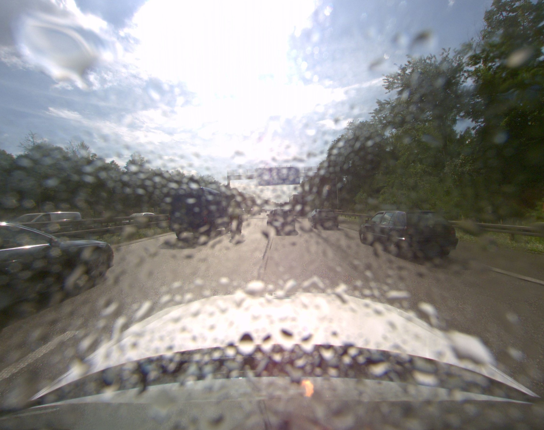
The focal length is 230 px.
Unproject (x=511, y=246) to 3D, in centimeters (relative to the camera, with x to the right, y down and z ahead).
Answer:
(841, 109, 791)

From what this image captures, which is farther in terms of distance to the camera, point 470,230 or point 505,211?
point 505,211

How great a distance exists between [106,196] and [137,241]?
81.8 meters

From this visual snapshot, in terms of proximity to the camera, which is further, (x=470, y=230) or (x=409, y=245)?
(x=470, y=230)

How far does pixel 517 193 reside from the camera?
1271 centimetres

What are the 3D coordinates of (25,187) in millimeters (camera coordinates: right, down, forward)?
(-52557, -5899, 49148)

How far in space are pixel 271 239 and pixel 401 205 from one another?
57.1ft

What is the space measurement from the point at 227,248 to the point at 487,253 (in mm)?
8498

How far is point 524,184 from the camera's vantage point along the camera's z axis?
44.3 ft

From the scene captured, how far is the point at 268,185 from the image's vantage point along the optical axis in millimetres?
41522

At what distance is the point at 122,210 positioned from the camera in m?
64.4

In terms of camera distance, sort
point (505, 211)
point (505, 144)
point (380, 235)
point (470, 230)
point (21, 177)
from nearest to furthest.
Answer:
point (380, 235), point (470, 230), point (505, 211), point (505, 144), point (21, 177)

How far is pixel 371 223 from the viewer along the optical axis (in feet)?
28.2

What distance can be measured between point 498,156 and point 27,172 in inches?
2705

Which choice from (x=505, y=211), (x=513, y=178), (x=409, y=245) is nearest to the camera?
(x=409, y=245)

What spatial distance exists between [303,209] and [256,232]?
1118 inches

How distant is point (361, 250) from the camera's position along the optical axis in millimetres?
7820

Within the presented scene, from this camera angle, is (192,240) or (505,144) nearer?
(192,240)

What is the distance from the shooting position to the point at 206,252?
26.7 ft

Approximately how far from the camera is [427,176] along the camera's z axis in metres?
22.6

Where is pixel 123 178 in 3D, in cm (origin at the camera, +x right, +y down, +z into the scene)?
(-5040, -1225, 7787)

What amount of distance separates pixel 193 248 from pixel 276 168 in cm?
3402

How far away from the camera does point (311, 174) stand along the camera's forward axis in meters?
41.3
